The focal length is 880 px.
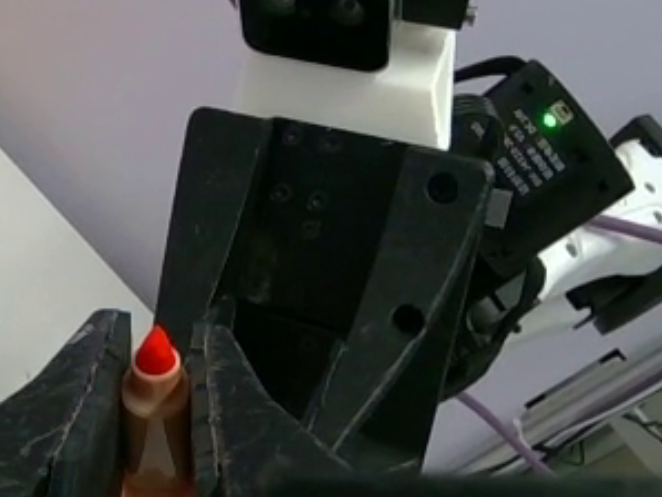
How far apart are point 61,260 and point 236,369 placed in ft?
2.172

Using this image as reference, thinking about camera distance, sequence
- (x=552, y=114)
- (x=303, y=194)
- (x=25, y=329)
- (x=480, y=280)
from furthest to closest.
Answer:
1. (x=25, y=329)
2. (x=480, y=280)
3. (x=552, y=114)
4. (x=303, y=194)

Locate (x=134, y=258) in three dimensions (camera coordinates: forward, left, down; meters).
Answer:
(0.842, 0.194, 0.010)

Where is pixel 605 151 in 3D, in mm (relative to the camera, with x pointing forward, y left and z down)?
(290, -85, -30)

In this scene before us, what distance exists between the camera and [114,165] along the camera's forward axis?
0.811m

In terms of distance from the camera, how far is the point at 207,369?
0.379 ft

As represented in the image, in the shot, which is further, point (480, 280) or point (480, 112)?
point (480, 280)

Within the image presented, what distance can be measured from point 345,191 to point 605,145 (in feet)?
0.346

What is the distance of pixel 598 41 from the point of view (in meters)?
0.746

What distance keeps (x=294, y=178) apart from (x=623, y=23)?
1.931ft

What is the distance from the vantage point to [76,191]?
0.822 m

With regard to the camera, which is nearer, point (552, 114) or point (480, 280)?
point (552, 114)

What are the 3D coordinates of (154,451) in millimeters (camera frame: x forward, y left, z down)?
(128, 26, 30)

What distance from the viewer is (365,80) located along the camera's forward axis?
0.237 metres

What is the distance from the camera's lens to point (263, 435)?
0.305 ft

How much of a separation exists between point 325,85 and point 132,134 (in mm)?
593

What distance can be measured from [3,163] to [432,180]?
2.082 ft

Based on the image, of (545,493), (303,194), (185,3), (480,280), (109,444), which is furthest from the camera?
(185,3)

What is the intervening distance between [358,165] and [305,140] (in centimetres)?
1.5

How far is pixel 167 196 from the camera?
819 mm

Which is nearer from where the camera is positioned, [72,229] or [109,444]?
[109,444]

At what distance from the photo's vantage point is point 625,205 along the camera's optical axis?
1.598 feet

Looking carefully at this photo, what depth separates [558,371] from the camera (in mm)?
866
